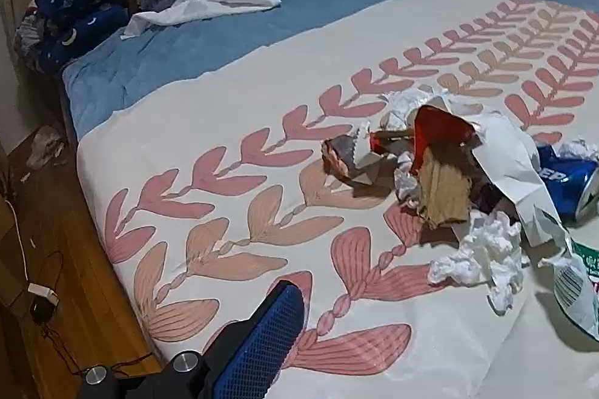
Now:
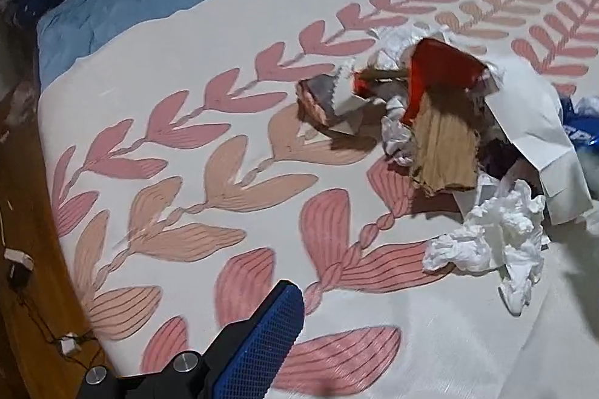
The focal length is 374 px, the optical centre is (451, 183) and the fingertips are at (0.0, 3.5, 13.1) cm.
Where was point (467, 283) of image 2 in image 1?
[462, 292]
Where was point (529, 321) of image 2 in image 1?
[511, 319]
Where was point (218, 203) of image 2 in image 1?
[261, 238]
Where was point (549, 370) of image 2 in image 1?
[529, 356]
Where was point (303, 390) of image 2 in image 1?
[336, 371]
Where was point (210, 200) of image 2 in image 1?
[254, 236]
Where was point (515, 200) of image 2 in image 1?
[497, 227]
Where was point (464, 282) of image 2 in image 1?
[460, 291]
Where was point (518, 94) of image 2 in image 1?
[498, 146]
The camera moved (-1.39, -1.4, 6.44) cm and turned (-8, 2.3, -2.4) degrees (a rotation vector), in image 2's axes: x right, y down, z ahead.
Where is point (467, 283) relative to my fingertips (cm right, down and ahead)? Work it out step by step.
Match in image 1: (462, 292)
Lens distortion: small
Without the rotation = (462, 292) rotated by (8, -2.3, 2.4) degrees = (443, 237)
Disparity in y = 237 - 283 = -46 px
Pixels from centre = 237 - 183 = 54 px
Depth = (focal length * move down - pixels from centre * move ahead) / disparity = (374 * (-1.4) - 54 * 6.44) / (-46) = (-523.6 - 347.76) / (-46) = -871.36 / (-46) = 18.9 cm
Right of the camera = (x - centre x) * depth / focal length = (467 - 451) * 18.9 / 374 = 0.8 cm
Down from the camera = (y - centre y) * depth / focal length = (283 - 183) * 18.9 / 374 = 5.1 cm
Offset = (right, down, depth) - fingertips = (0.8, 5.1, 18.9) - (0.0, 3.5, 13.1) = (0.8, 1.6, 5.8) cm
Is that point where the fingertips would close? no
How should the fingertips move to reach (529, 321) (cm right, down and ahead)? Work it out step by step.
Match in image 1: (511, 319)
Lens distortion: small
Without the rotation = (511, 319) rotated by (8, -2.3, 2.4) degrees = (489, 264)
Disparity in y = 264 - 321 = -57 px
Pixels from centre = 264 - 183 = 81 px
Depth = (focal length * move down - pixels from centre * move ahead) / disparity = (374 * (-1.4) - 81 * 6.44) / (-57) = (-523.6 - 521.64) / (-57) = -1045.24 / (-57) = 18.3 cm
Right of the camera ≈ 4.1 cm
Down from the camera ≈ 7.3 cm
Offset = (right, down, depth) - fingertips = (4.1, 7.3, 18.3) - (0.0, 3.5, 13.1) = (4.1, 3.8, 5.2) cm
Is that point where the fingertips would close? no
